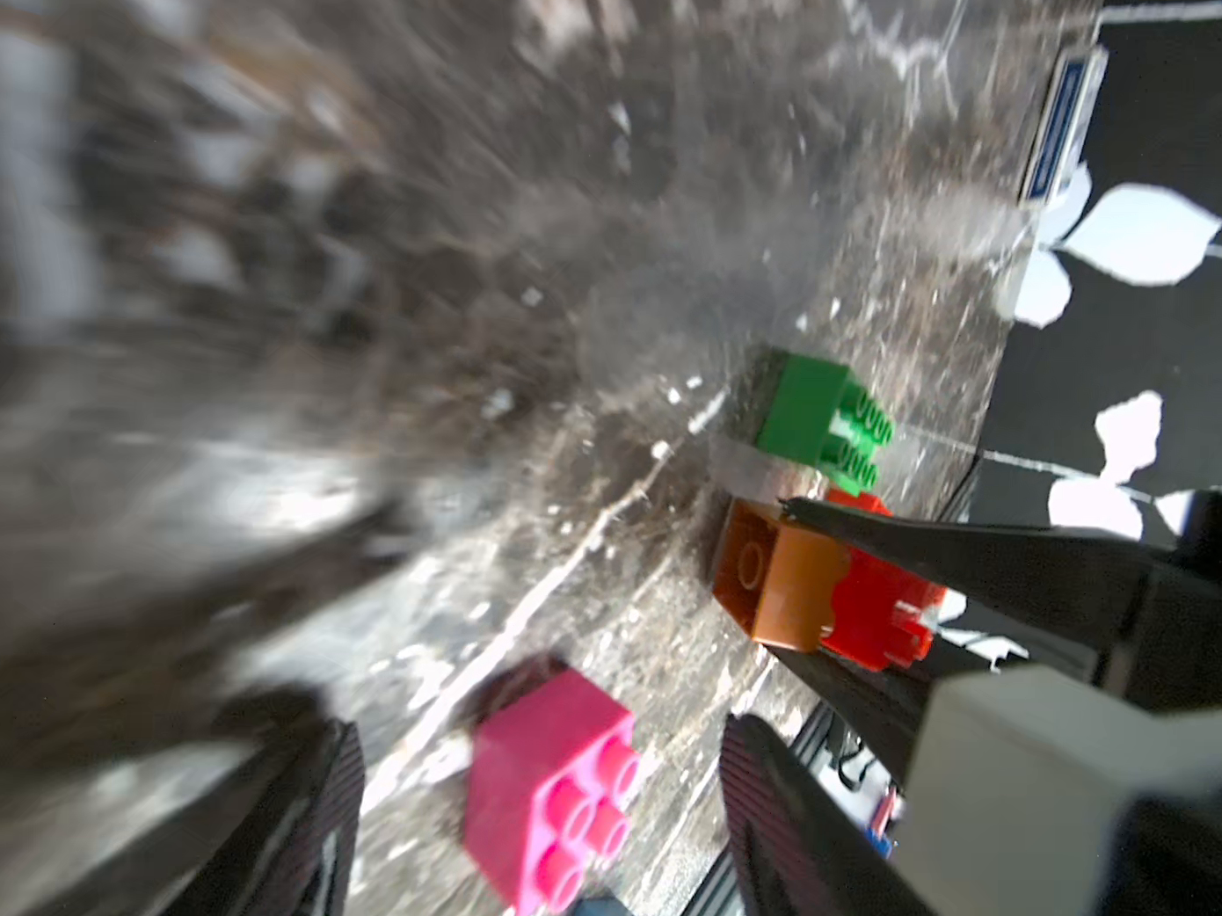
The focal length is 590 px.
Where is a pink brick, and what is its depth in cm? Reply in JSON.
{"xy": [550, 758], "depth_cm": 12.0}
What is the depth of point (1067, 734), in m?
0.069
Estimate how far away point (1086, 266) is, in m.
0.565
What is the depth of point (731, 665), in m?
0.235
